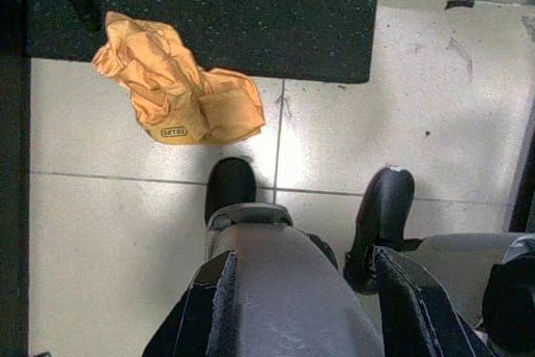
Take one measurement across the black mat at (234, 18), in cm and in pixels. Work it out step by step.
Real size ≈ 44.7 cm
Opposite edges: (24, 1), (374, 30)
Size in the image = sqrt((374 - 24)^2 + (30 - 1)^2) = 351 px
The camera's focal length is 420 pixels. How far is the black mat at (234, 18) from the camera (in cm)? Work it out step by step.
Depth = focal length * real size / size in the image = 420 * 44.7 / 351 = 53.5 cm
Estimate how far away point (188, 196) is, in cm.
59.9
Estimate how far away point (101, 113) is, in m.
0.570
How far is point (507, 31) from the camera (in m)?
0.593
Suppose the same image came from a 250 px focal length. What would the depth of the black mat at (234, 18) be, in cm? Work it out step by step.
Depth = focal length * real size / size in the image = 250 * 44.7 / 351 = 31.8 cm
